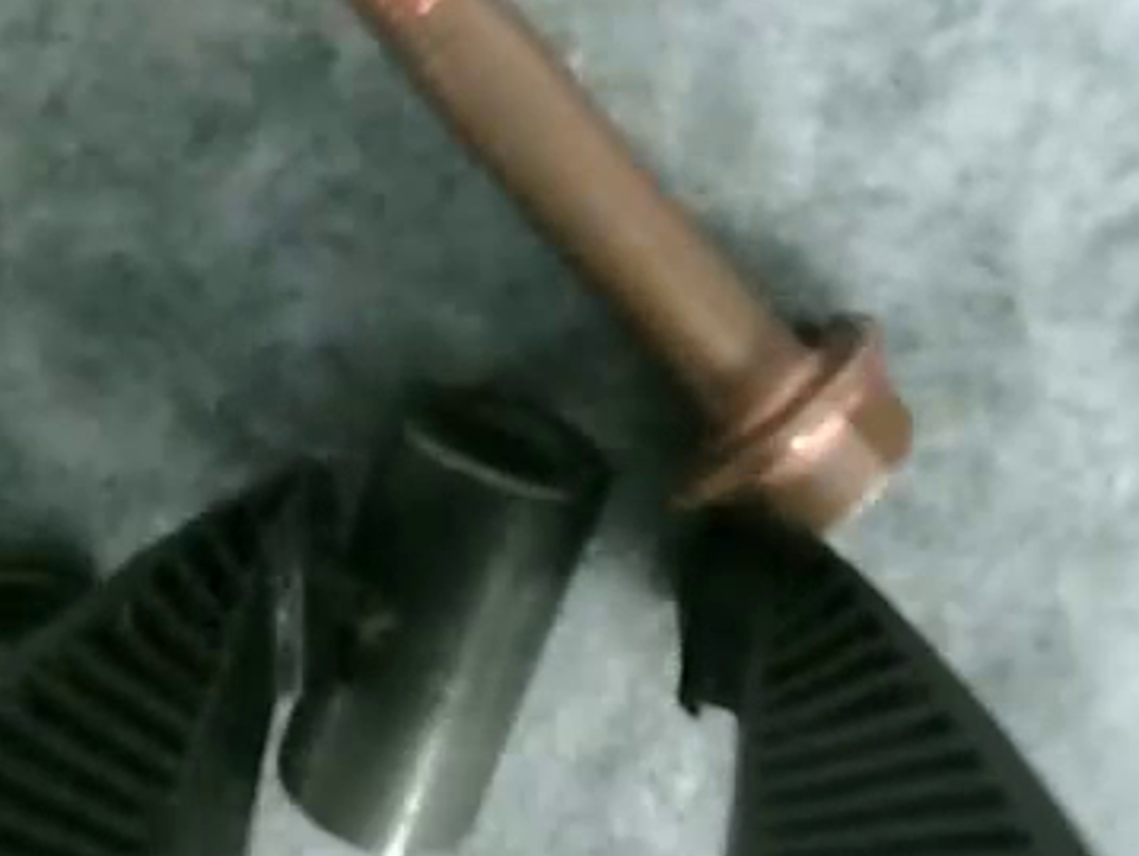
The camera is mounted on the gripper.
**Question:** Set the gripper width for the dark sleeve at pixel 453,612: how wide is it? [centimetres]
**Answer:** ~2 centimetres

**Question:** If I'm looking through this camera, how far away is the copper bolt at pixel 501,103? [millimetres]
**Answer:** ~120 millimetres

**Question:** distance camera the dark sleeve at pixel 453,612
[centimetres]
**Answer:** ~11 centimetres

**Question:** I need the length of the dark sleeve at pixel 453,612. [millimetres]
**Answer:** ~39 millimetres

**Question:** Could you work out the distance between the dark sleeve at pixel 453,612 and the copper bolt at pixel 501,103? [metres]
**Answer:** ~0.04 metres

